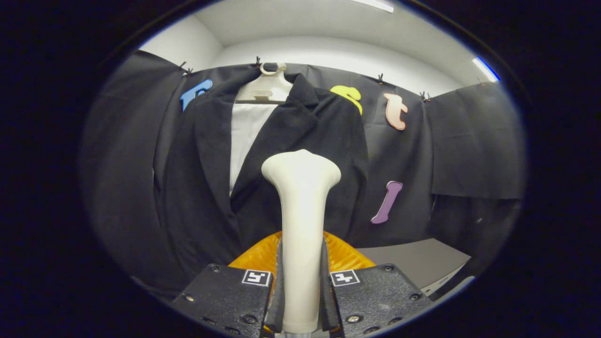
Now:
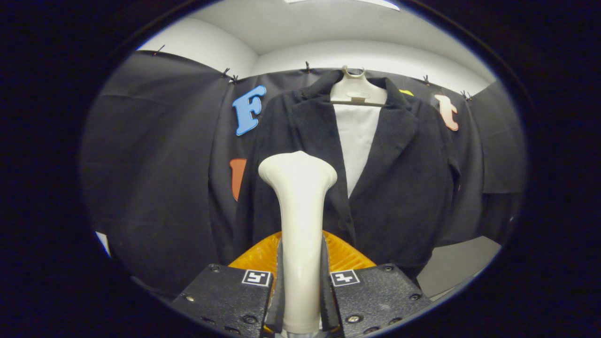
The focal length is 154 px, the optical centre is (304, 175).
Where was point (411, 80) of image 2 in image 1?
[361, 78]
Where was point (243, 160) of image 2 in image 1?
hidden
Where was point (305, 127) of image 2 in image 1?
[201, 129]
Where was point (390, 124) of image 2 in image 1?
[280, 123]
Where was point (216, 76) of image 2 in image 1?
[172, 70]
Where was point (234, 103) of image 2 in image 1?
[182, 96]
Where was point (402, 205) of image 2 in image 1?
hidden
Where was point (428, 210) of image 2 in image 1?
hidden
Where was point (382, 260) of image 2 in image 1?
hidden
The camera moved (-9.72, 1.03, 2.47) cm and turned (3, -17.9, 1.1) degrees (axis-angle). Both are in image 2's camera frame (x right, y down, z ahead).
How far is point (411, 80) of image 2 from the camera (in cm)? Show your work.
Same point in image 1: (361, 78)
Lens distortion: too large to triangulate
Depth by eye ≈ 53.4 cm
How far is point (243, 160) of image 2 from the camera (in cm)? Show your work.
Same point in image 1: hidden, so can't triangulate
Depth by eye ≈ 70.7 cm
